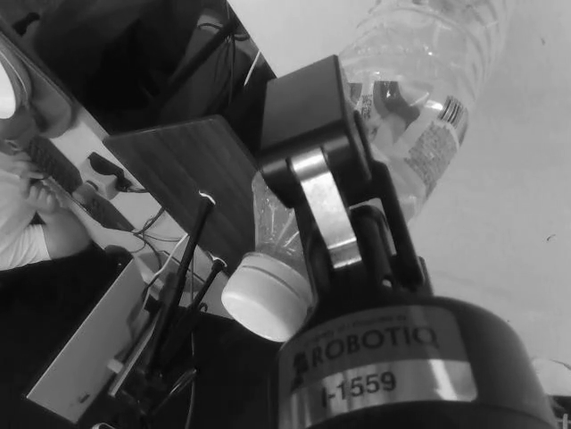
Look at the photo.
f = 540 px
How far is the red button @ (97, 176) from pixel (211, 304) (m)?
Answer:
Somewhere around 0.55 m.
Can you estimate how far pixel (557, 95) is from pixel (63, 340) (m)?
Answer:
Around 1.11 m.
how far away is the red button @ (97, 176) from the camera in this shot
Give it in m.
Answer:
1.17 m from the camera.
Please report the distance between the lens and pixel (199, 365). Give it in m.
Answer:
1.12 m.
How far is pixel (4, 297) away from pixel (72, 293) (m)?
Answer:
About 0.24 m.
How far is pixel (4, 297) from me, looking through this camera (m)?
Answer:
It's 1.72 m away.
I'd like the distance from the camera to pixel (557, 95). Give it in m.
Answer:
Roughly 0.46 m.
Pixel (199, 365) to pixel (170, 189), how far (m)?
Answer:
Around 0.36 m.
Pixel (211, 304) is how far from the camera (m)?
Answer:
Depth: 1.57 m.
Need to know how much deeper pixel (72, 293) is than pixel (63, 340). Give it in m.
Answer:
Estimated 0.45 m.
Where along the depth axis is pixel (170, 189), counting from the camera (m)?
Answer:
Close to 1.09 m.
